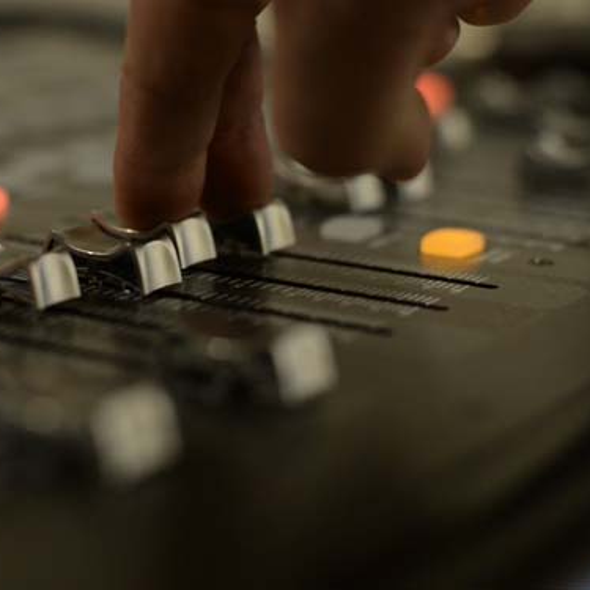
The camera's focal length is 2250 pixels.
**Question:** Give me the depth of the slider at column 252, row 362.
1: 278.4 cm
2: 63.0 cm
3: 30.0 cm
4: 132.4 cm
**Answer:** 3

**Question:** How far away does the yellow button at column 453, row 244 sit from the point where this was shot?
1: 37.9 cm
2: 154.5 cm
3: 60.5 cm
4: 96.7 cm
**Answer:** 1

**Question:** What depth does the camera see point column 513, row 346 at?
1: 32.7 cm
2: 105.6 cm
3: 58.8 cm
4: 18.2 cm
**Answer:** 1

